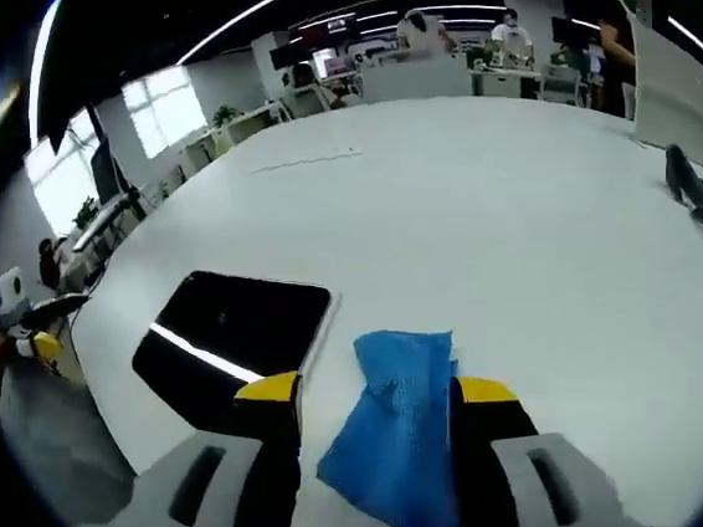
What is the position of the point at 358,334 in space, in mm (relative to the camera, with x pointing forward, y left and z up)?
(190, -5, -53)

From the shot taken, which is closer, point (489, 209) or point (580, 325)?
point (580, 325)

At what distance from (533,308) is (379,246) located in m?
0.155

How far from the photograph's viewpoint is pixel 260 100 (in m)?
4.639

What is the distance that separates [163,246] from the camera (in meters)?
0.414

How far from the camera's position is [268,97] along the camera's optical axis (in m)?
4.565

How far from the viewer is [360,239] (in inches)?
10.75

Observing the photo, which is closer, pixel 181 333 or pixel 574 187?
pixel 181 333

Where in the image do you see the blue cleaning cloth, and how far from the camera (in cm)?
(394, 438), 10.9 cm

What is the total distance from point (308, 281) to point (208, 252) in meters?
0.196

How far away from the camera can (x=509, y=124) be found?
0.464 m

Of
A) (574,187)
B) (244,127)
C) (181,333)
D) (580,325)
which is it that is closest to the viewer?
(580,325)

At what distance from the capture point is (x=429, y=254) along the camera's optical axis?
0.767 feet

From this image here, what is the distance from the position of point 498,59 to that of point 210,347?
381.8 cm

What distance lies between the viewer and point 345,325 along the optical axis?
19.9 cm

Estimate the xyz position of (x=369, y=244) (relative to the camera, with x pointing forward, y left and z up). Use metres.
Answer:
(0.264, -0.018, 0.020)

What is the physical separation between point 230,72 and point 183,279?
5.861 m

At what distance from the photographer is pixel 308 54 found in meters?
3.002
